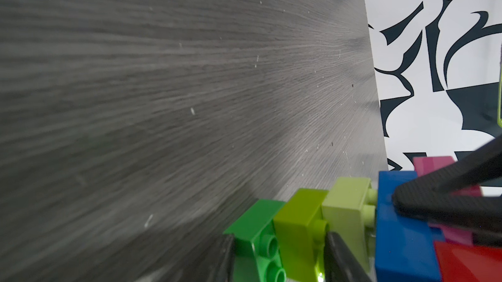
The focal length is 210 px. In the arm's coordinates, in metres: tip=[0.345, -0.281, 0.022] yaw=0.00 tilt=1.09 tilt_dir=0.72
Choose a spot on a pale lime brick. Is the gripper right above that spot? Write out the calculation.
Pale lime brick: pixel (348, 207)
Where the gripper would land: (272, 246)
Offset right in the image ≈ 0.008 m
Offset up in the image ≈ 0.018 m
Image right, in the arm's axes = (cos(yaw), sin(yaw)) = (cos(0.00), sin(0.00)) = (1.000, 0.000)
Image up, in the arm's axes = (-sin(yaw), cos(yaw)) = (0.000, 1.000)
Move = offset right × image right + offset up × image up = 0.008 × (1.000, 0.000) + 0.018 × (0.000, 1.000) = (0.008, 0.018) m
New position = tip + move = (0.345, -0.281) + (0.008, 0.018) = (0.353, -0.263) m
Length of the move = √(0.008² + 0.018²) = 0.01970 m
Lined up (within 0.02 m)? 0.01970 < 0.02, so yes
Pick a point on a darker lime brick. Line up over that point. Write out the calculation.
Darker lime brick: pixel (300, 240)
Where the gripper would land: (272, 246)
Offset right in the image ≈ -0.005 m (measured in the arm's xy plane; from this camera angle, the point appears right of the landing spot)
Offset up in the image ≈ 0.007 m
Image right, in the arm's axes = (cos(yaw), sin(yaw)) = (cos(0.00), sin(0.00)) = (1.000, 0.000)
Image up, in the arm's axes = (-sin(yaw), cos(yaw)) = (0.000, 1.000)
Move = offset right × image right + offset up × image up = -0.005 × (1.000, 0.000) + 0.007 × (0.000, 1.000) = (-0.005, 0.007) m
New position = tip + move = (0.345, -0.281) + (-0.005, 0.007) = (0.340, -0.274) m
Length of the move = √((-0.005)² + 0.007²) = 0.009 m
Lined up to begin with (within 0.02 m)? 0.009 < 0.02, so yes
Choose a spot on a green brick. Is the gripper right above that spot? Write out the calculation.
Green brick: pixel (257, 259)
Where the gripper would land: (272, 246)
Offset right in the image ≈ -0.015 m
Offset up in the image ≈ 0.001 m
Image right, in the arm's axes = (cos(yaw), sin(yaw)) = (cos(0.00), sin(0.00)) = (1.000, 0.000)
Image up, in the arm's axes = (-sin(yaw), cos(yaw)) = (0.000, 1.000)
Move = offset right × image right + offset up × image up = -0.015 × (1.000, 0.000) + 0.001 × (0.000, 1.000) = (-0.015, 0.001) m
New position = tip + move = (0.345, -0.281) + (-0.015, 0.001) = (0.330, -0.280) m
Length of the move = √((-0.015)² + 0.001²) = 0.015 m
Lined up (within 0.02 m)? 0.015 < 0.02, so yes
